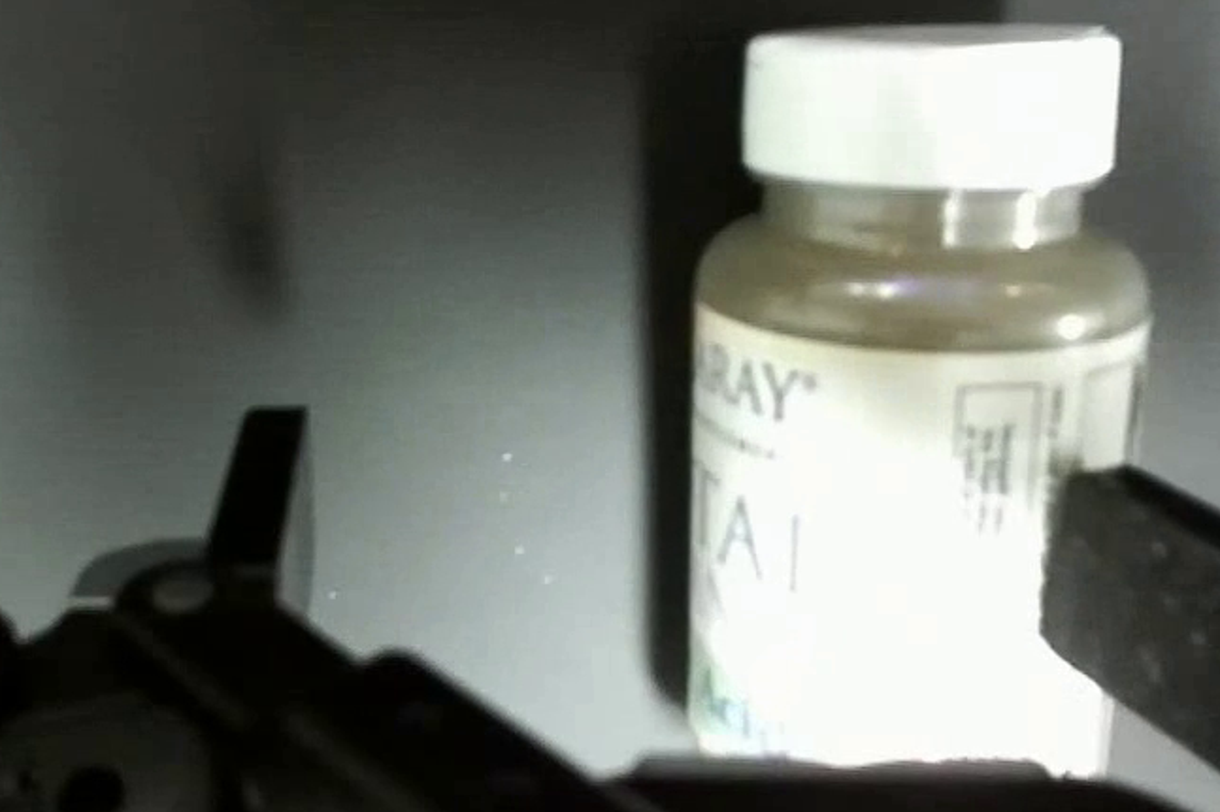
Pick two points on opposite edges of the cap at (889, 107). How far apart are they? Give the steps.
Actual span ≈ 4.0 cm
Endpoints: (743, 107), (1115, 107)
Apparent span = 1115 - 743 = 372 px
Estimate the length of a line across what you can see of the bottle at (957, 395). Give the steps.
Actual span ≈ 4.9 cm
Endpoints: (694, 384), (1139, 403)
Apparent span = sqrt((1139 - 694)^2 + (403 - 384)^2) = 445 px
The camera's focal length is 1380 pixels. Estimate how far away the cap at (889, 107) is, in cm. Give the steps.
Depth = focal length * actual span / apparent span = 1380 * 4.0 / 372 = 14.8 cm
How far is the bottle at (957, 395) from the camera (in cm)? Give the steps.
Depth = focal length * actual span / apparent span = 1380 * 4.9 / 445 = 15.2 cm
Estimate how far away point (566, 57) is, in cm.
18.5
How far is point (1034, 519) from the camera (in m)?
0.154
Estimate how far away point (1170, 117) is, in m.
0.185
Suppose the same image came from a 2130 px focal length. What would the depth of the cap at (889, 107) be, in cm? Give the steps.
Depth = focal length * actual span / apparent span = 2130 * 4.0 / 372 = 22.9 cm
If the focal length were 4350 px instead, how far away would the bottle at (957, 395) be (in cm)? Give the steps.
Depth = focal length * actual span / apparent span = 4350 * 4.9 / 445 = 47.9 cm
